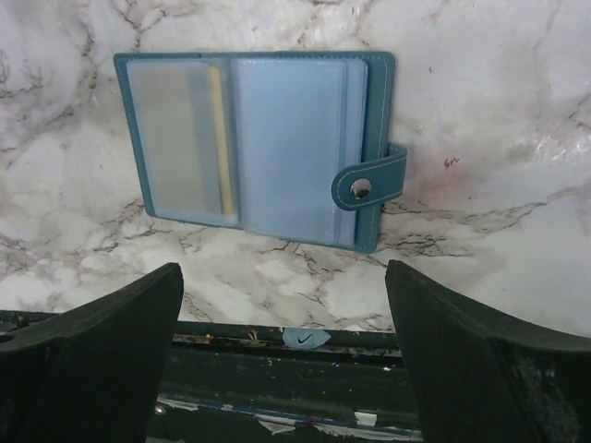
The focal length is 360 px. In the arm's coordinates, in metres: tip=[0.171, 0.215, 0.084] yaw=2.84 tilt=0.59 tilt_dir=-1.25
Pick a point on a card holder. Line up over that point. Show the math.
Card holder: pixel (251, 142)
Spot straight below the gripper: (325, 219)
Error right in the picture ≈ -0.043 m
Error up in the picture ≈ 0.039 m
Picture right, in the arm's axes = (cos(yaw), sin(yaw)) = (cos(2.84), sin(2.84)) = (-0.955, 0.297)
Picture up, in the arm's axes = (-sin(yaw), cos(yaw)) = (-0.297, -0.955)
Move = error right × picture right + error up × picture up = -0.043 × (-0.955, 0.297) + 0.039 × (-0.297, -0.955) = (0.029, -0.050) m
New position = tip + move = (0.171, 0.215) + (0.029, -0.050) = (0.200, 0.165) m
Length of the move = √(0.029² + (-0.050)²) = 0.058 m
Already lined up (within 0.02 m)? 0.058 ≥ 0.02, so no
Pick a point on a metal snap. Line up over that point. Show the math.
Metal snap: pixel (362, 185)
Spot straight below the gripper: (325, 219)
Error right in the picture ≈ 0.023 m
Error up in the picture ≈ 0.029 m
Picture right, in the arm's axes = (cos(yaw), sin(yaw)) = (cos(2.84), sin(2.84)) = (-0.955, 0.297)
Picture up, in the arm's axes = (-sin(yaw), cos(yaw)) = (-0.297, -0.955)
Move = error right × picture right + error up × picture up = 0.023 × (-0.955, 0.297) + 0.029 × (-0.297, -0.955) = (-0.031, -0.021) m
New position = tip + move = (0.171, 0.215) + (-0.031, -0.021) = (0.140, 0.194) m
Length of the move = √((-0.031)² + (-0.021)²) = 0.037 m
Already lined up (within 0.02 m)? 0.037 ≥ 0.02, so no
